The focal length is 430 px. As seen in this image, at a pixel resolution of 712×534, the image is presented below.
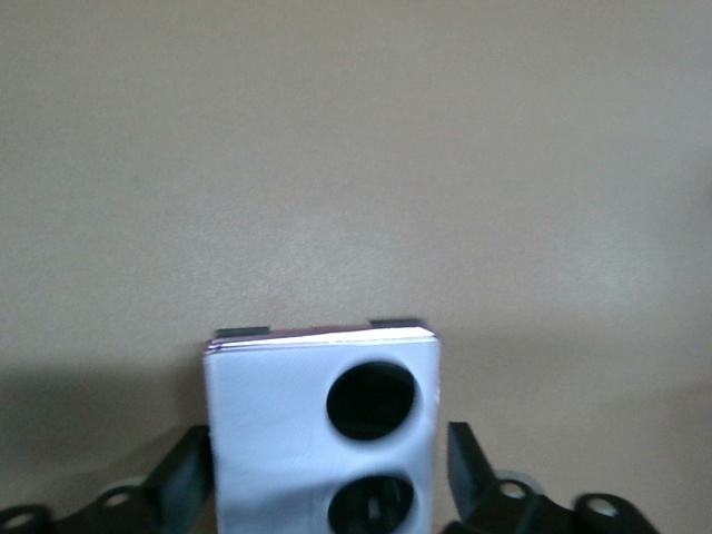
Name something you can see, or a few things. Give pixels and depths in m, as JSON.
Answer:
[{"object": "lilac-white phone", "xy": [320, 429], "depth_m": 0.133}]

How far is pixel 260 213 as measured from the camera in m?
0.179

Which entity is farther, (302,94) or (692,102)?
(692,102)

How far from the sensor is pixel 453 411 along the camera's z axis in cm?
19.6

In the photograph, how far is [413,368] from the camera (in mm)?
133

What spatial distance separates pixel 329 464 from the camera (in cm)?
13.5

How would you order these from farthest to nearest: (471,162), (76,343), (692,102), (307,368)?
(692,102)
(471,162)
(76,343)
(307,368)

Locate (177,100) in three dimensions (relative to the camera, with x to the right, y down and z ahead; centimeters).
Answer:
(-7.4, -7.0, 17.4)

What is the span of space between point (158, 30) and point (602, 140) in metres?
0.237

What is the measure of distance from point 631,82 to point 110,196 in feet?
0.967

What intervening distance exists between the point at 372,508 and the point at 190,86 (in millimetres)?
173

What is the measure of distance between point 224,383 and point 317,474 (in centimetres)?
4.1

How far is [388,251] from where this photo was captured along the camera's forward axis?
0.196 meters

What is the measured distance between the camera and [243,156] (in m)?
0.180

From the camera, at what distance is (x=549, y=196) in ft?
0.757

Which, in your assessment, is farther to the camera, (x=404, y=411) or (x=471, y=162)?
(x=471, y=162)

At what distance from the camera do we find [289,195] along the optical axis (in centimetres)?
18.5

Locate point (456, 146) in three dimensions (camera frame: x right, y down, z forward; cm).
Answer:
(4.9, -6.3, 21.6)
